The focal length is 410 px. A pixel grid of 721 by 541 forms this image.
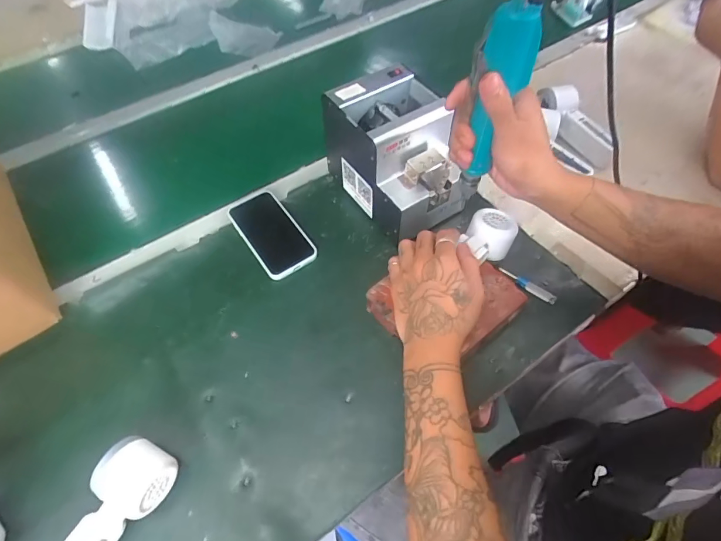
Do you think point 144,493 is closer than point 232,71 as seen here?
Yes

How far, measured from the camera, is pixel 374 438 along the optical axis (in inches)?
17.42

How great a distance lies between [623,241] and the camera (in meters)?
0.44

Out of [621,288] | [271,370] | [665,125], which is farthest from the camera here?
[665,125]

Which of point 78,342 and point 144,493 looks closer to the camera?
point 144,493

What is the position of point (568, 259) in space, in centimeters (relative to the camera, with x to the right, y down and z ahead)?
(28.1, -1.5, 55.9)

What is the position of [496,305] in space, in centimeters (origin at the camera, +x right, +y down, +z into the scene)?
(15.9, 4.1, 48.2)

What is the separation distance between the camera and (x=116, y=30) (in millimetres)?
939

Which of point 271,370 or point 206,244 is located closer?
point 271,370

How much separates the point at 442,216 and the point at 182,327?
1.237ft

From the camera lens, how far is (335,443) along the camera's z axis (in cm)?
43.9

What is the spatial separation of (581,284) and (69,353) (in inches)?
25.48

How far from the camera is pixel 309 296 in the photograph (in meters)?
0.54

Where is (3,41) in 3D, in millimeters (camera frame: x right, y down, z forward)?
(-922, -589, 1064)

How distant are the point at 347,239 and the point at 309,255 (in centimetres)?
6.1

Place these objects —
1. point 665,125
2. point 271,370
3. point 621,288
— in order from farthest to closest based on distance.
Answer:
point 665,125 → point 621,288 → point 271,370

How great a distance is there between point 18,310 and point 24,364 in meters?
0.08

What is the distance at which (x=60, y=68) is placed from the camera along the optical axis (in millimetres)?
819

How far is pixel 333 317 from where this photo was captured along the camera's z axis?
1.725ft

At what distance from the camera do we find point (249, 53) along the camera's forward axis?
2.897ft

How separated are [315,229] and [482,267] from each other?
243 mm

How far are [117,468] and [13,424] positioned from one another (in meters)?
0.18

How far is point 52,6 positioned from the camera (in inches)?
39.78
